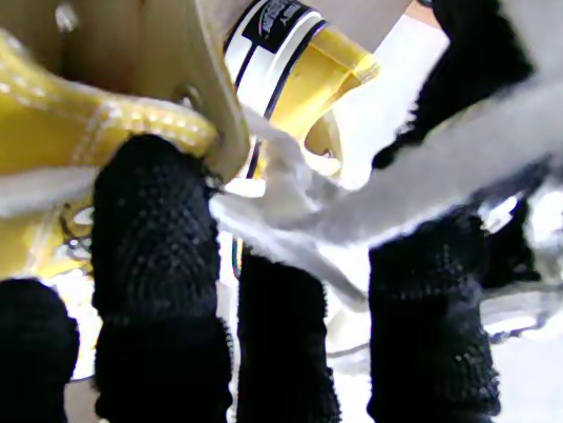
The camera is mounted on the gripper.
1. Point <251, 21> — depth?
27.2 centimetres
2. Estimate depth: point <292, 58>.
26.8 centimetres
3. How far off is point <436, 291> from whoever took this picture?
9.9 centimetres
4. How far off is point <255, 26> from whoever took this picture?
27.2 centimetres
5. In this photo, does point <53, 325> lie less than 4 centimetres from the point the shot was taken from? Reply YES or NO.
NO
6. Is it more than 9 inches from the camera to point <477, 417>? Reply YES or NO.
NO
